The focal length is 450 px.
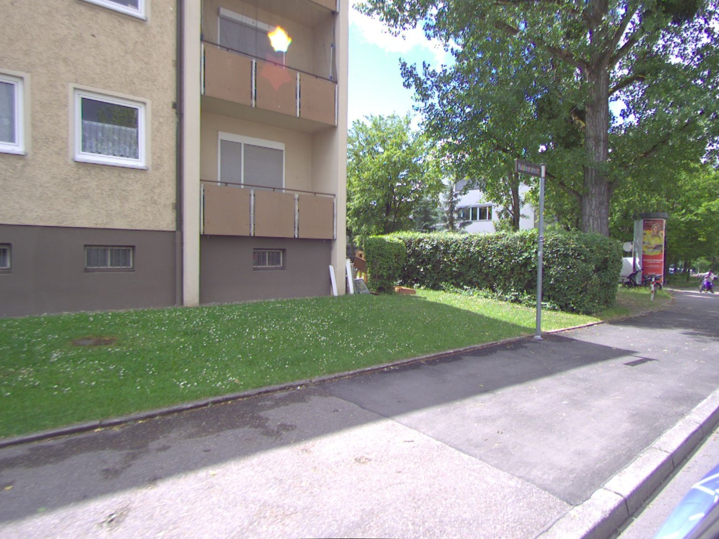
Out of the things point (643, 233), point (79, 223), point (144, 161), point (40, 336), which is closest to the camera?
point (40, 336)

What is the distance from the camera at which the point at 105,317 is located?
685 centimetres

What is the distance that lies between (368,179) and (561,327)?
26.0 metres

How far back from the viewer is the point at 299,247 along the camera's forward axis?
10764 mm

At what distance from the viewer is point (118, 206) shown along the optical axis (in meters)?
8.26

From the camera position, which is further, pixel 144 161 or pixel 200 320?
pixel 144 161

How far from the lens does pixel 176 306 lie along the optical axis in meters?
8.70

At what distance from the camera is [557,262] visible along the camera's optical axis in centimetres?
1123

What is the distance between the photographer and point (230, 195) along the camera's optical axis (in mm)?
9414

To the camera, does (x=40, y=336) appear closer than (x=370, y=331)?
Yes

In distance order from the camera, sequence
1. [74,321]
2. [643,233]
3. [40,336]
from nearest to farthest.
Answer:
1. [40,336]
2. [74,321]
3. [643,233]

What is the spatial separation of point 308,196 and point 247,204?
162 centimetres

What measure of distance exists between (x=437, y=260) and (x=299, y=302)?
6.85 metres

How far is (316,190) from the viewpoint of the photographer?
1084 cm

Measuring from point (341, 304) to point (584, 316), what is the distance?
5803 mm

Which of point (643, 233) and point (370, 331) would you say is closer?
point (370, 331)

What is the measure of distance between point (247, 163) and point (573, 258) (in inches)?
326

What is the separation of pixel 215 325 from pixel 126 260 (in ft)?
9.98

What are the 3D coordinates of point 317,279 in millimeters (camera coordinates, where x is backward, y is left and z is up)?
(-11123, 1064, -244)

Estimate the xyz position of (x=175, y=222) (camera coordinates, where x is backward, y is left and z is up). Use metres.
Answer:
(-8.92, 3.72, 0.92)

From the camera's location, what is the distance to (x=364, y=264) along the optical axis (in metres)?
13.1

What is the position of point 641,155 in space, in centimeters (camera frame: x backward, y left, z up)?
(-1508, -942, 367)

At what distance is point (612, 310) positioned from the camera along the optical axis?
36.0 feet
